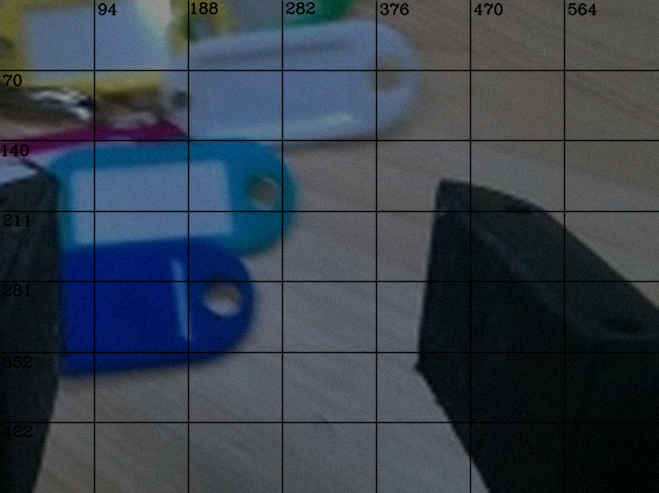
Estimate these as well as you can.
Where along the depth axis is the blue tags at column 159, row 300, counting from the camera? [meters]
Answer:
approx. 0.150 meters
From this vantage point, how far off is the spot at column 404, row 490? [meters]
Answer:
approx. 0.145 meters
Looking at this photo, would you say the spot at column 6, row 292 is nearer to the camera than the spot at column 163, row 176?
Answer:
yes
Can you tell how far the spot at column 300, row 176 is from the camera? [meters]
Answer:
approx. 0.172 meters
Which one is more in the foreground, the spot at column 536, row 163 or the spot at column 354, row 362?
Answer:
the spot at column 354, row 362
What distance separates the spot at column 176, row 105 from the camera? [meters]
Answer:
approx. 0.168 meters
